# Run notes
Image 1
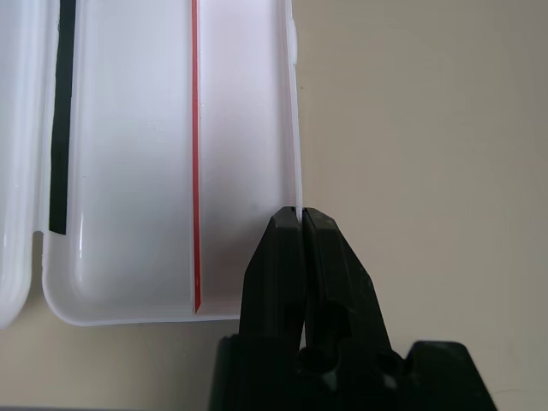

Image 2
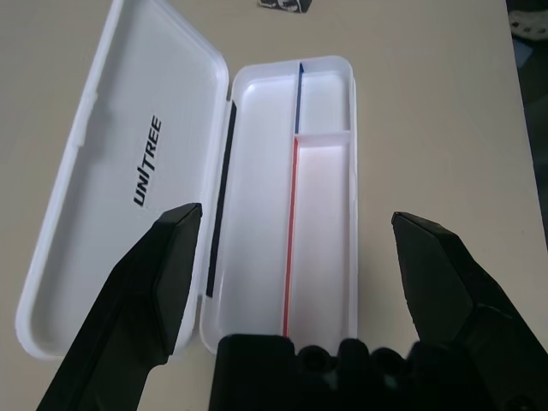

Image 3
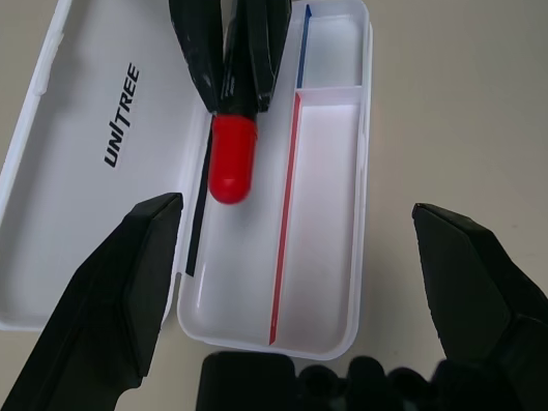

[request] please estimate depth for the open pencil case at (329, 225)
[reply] 7.9 inches
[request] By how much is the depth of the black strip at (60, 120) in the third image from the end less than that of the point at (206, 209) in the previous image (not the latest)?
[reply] 3.6 inches
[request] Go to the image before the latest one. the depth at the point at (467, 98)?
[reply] 8.2 inches
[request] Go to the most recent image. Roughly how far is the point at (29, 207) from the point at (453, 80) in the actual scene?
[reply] 8.1 inches
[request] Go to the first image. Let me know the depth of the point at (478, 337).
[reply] 4.7 inches
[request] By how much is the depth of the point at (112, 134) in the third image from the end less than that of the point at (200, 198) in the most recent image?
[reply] 3.7 inches
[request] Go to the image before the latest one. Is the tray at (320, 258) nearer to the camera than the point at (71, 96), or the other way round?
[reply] the tray at (320, 258)
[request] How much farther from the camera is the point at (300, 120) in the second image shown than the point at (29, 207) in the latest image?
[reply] 3.2 inches
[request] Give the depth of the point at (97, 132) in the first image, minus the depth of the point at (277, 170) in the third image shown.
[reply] -3.7 inches
